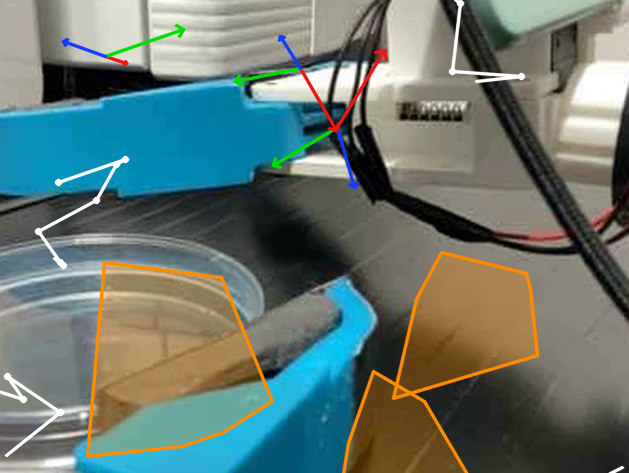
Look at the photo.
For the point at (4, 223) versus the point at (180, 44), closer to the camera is the point at (4, 223).
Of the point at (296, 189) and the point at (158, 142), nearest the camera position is the point at (158, 142).
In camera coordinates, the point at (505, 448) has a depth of 17.6 cm.
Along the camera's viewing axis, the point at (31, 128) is 22.6 cm out.
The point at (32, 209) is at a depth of 31.3 cm.
